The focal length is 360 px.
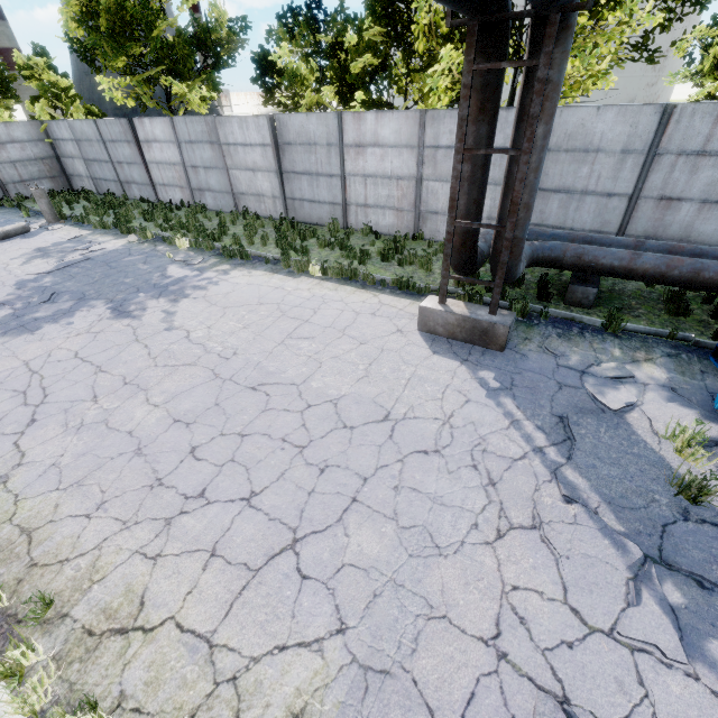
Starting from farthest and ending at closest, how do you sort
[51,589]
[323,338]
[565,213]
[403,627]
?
[565,213] > [323,338] > [51,589] > [403,627]

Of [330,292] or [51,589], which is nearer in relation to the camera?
[51,589]

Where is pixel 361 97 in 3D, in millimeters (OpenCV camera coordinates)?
(114, -10666, 14617)

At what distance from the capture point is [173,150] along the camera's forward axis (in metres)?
16.4

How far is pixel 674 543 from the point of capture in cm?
383

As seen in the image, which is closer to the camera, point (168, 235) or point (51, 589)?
point (51, 589)

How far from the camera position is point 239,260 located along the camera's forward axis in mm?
11336

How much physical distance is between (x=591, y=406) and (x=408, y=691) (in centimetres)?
458

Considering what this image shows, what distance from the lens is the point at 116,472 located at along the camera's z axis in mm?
4816

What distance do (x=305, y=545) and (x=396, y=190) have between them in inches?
446

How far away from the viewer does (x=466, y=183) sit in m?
6.30

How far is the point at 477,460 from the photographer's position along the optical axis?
15.7 ft

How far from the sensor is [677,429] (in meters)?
5.05

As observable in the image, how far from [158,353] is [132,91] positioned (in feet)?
62.7

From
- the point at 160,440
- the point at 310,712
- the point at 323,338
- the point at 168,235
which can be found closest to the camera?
the point at 310,712

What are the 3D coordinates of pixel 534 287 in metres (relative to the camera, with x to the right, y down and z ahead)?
(4.45, -1.80, 9.09)

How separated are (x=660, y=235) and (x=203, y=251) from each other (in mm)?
13228

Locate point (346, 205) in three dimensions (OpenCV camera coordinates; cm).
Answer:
(-48, -566, 1327)

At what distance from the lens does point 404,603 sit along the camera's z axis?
346 centimetres

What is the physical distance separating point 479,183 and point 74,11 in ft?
65.3

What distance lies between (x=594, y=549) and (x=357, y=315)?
588cm

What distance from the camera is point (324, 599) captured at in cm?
350

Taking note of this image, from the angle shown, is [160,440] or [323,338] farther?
[323,338]
